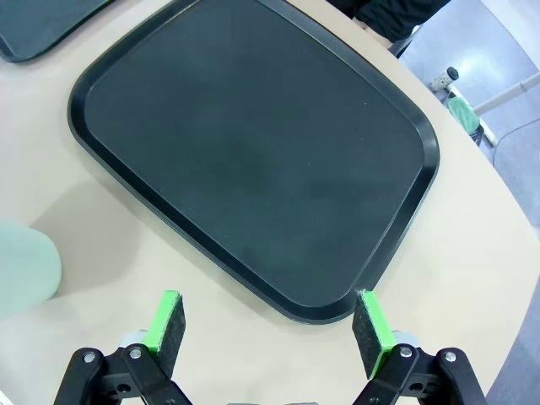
Input: Is the point at x=171, y=70 less than 600 millimeters away from where the picture was taken?
Output: Yes
Input: which is deeper the point at x=525, y=207 or the point at x=129, y=19
Output: point at x=525, y=207
Input: Checking: how far is the point at x=461, y=228 from the point at x=525, y=207 (millimeters)? A rough figure will do. Digits only.
Output: 1892
Input: How far does the camera sit from the point at x=208, y=180 (millimeters)? A rough figure will do. Digits only.
Output: 258
Input: How far from the camera would you say the point at x=143, y=216 is (millimeters)? A rough figure will do. Digits only.
Output: 245
Input: In this picture, how far from the camera is the point at x=461, y=228 (millimeters)? A rough figure will do. Digits only.
Output: 316
Input: What's the distance to the point at x=204, y=352 from the camera position (millimeters)? A rough figure will do. Digits only.
Output: 238
Input: Compute the norm of the vector from the point at x=143, y=216 to the point at x=208, y=180. Answer in millimeters. A rough figure will do. Digits only.
Output: 65
